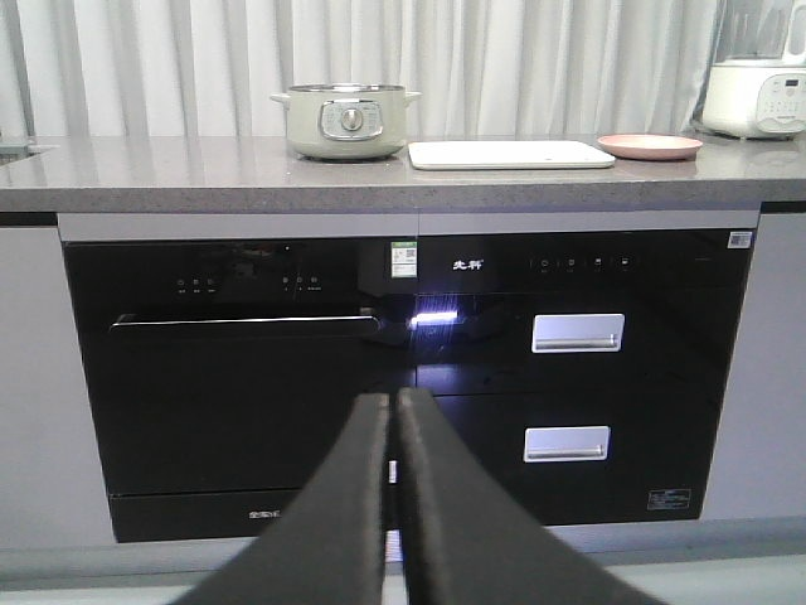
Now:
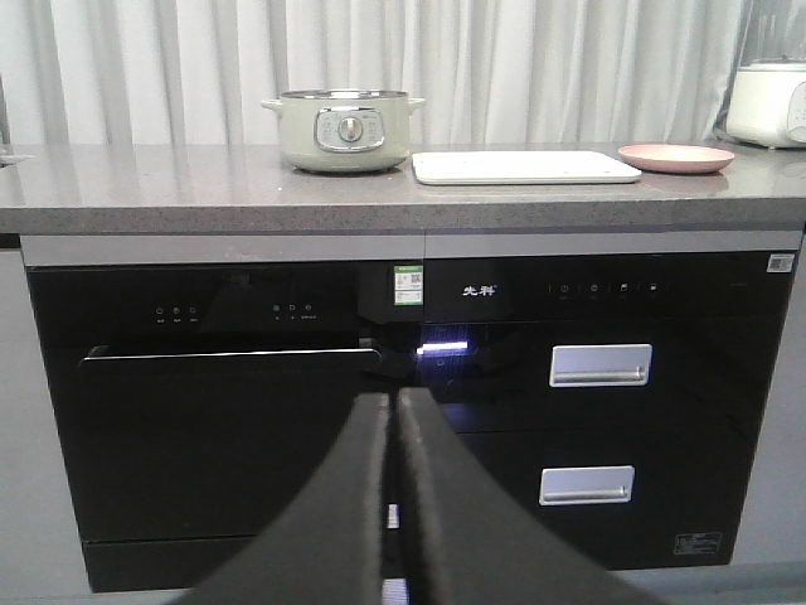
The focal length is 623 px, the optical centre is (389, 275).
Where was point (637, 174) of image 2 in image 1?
[612, 160]
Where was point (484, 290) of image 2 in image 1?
[472, 264]
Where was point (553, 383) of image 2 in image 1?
[535, 350]
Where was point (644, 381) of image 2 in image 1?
[617, 348]
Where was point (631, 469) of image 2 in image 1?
[607, 429]
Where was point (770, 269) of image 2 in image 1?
[730, 245]
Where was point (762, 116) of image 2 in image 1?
[734, 109]
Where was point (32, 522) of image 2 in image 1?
[63, 476]
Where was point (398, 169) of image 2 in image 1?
[395, 157]
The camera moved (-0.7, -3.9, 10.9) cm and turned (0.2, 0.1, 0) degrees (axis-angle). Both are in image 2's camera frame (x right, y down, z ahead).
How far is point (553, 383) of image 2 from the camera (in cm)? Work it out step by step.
In image 1: (535, 350)
Lens distortion: small
With the camera's turn undone = (535, 350) rotated by (-0.2, -0.1, 0) degrees = (534, 352)
Shift in y = 352 - 383 = -31 px
Pixels from centre = 352 - 275 = 77 px
Depth = (focal length * move down - pixels from centre * move ahead) / shift = (623 * (-3.9) - 77 * 10.9) / (-31) = (-2429.7 - 839.3) / (-31) = -3269 / (-31) = 105.5 cm
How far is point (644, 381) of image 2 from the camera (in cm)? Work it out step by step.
In image 1: (617, 348)
Lens distortion: small
With the camera's turn undone = (617, 348) rotated by (-0.2, -0.1, 0) degrees = (616, 350)
Shift in y = 350 - 381 = -31 px
Pixels from centre = 350 - 275 = 75 px
Depth = (focal length * move down - pixels from centre * move ahead) / shift = (623 * (-3.9) - 75 * 10.9) / (-31) = (-2429.7 - 817.5) / (-31) = -3247.2 / (-31) = 104.7 cm
